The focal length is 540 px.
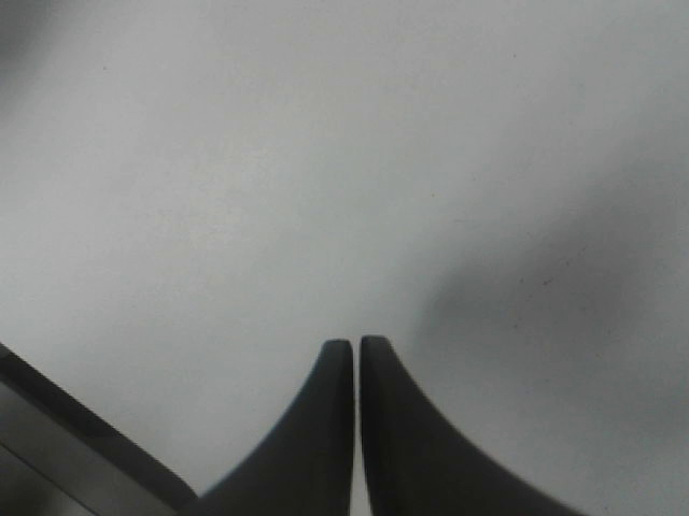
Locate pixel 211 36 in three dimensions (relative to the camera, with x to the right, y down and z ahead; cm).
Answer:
(-5.5, -8.4, 22.4)

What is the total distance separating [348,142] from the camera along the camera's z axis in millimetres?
224

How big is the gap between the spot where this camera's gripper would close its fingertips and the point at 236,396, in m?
0.127

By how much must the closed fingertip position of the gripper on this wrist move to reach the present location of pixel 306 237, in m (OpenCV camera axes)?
(-0.016, -0.032, 0.107)

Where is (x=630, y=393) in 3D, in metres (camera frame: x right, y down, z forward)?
(0.118, 0.065, 0.226)

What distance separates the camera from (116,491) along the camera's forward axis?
0.233 metres

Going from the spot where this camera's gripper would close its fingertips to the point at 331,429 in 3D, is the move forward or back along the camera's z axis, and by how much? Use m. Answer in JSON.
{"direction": "back", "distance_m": 0.039}

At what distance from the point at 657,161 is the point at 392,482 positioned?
0.676 ft

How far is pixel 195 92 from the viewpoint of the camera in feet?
0.740

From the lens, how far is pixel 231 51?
22.4 cm

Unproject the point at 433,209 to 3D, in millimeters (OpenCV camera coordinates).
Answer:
(37, -12, 225)

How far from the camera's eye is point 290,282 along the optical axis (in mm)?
229

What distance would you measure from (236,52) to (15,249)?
127mm

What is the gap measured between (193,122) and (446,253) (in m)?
0.119

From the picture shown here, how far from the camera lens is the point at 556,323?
22.5 centimetres

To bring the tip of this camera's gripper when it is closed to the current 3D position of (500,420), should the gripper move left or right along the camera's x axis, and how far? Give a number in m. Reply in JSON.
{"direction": "right", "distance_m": 0.065}

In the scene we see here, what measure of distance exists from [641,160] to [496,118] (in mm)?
61

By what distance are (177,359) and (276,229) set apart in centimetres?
7.1

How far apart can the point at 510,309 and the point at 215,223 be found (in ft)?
0.423

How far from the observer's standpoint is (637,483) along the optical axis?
0.746ft

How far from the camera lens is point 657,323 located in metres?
0.224

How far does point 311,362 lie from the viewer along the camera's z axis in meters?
0.230
